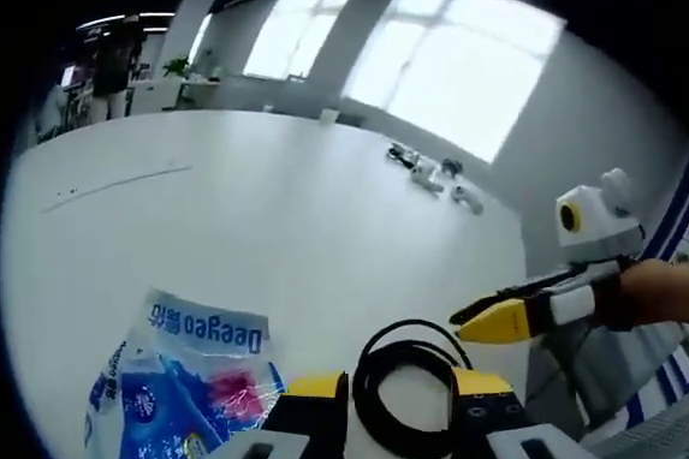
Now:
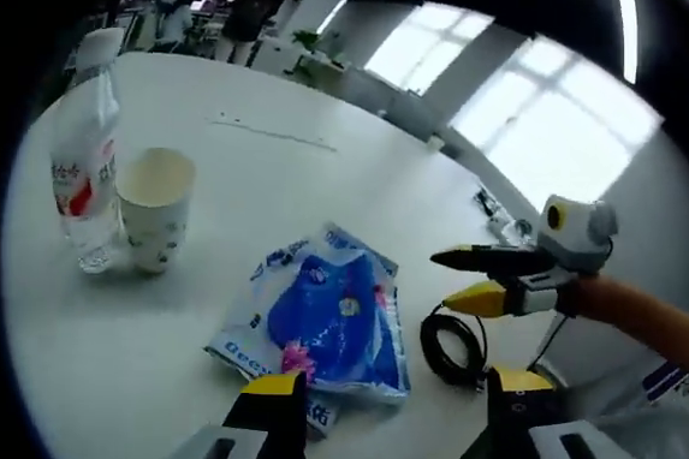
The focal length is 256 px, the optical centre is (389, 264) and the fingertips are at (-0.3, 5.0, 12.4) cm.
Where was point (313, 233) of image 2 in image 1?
[136, 321]
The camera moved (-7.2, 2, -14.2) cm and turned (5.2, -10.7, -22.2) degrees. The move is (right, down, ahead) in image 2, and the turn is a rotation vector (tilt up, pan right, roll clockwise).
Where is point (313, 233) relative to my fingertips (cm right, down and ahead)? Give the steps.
Same point in image 1: (136, 321)
Lens distortion: too large to triangulate
Depth by eye ≈ 27.9 cm
Right of the camera ≈ -8.6 cm
Down from the camera ≈ -3.5 cm
From the fingertips = (right, down, depth) − fingertips = (-8.6, -3.5, 27.9) − (-0.3, 5.0, 12.4) = (-8.3, -8.5, 15.5) cm
Between the fingers? no
